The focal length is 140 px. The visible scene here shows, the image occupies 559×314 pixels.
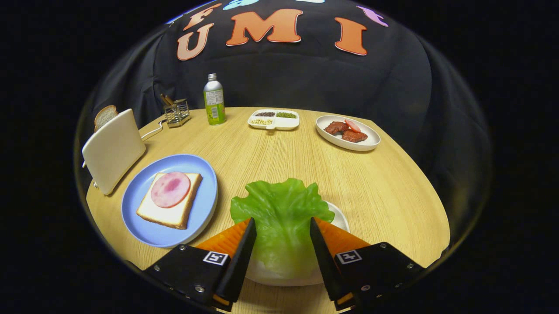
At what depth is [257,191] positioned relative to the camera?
0.176 metres

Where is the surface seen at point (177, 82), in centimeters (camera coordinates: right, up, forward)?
(-67.7, 59.3, 57.1)

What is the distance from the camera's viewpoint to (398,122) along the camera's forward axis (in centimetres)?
57.6

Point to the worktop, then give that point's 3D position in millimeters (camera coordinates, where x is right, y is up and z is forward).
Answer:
[270, 152], at (-27, 25, 311)

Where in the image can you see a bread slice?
[105,116]

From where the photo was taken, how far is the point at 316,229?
11.6 cm

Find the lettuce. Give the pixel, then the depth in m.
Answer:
(281, 213), 0.155 m

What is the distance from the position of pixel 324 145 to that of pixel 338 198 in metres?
0.180

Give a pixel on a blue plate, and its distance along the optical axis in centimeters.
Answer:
(201, 205), 17.6 centimeters

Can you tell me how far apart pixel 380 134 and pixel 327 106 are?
295mm

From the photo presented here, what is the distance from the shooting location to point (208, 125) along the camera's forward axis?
1.390 feet

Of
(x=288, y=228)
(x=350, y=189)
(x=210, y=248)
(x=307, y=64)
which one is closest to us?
(x=210, y=248)

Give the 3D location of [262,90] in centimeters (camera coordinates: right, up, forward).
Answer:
(-10.1, 39.8, 59.9)

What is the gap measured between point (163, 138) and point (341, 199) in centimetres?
53.5

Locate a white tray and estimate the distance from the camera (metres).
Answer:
(340, 220), 0.165 metres

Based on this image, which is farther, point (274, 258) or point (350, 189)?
point (350, 189)

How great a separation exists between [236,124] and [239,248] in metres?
0.428

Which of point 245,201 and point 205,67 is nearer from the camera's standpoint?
point 245,201

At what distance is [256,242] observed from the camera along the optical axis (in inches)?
5.07

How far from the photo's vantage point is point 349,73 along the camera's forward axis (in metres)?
0.482

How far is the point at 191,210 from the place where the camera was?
0.165 m

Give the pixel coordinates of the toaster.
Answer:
[114, 150]

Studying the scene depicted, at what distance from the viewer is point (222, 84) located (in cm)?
58.6
